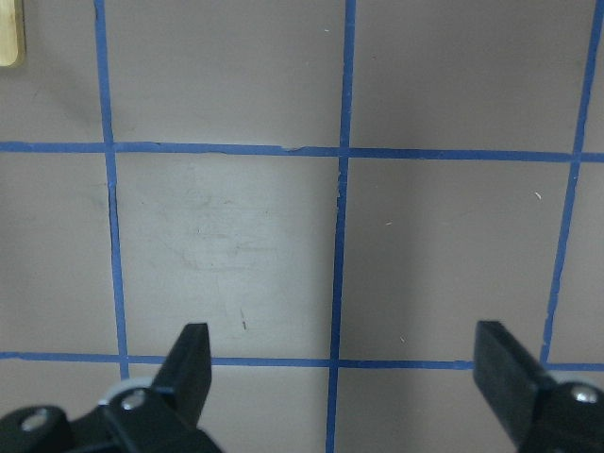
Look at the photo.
Query: What is the distance between the camera and pixel [385, 41]? (in centimetres)
Result: 42.9
Query: How long would a straight line from pixel [536, 235] to pixel [104, 405] be? (in centimetres)
Result: 47.3
Query: i need the depth for pixel [536, 235]
(in centimetres)
Result: 47.2
Query: What depth would a depth sensor at the camera report for pixel [104, 405]? (in centimetres)
Result: 9.9
Query: I want to know how far pixel [26, 271] is from the camera. (in centimetres)
Result: 47.8
Query: So how far is pixel [432, 50] from pixel [26, 271]? (in centimetres)
Result: 48.4
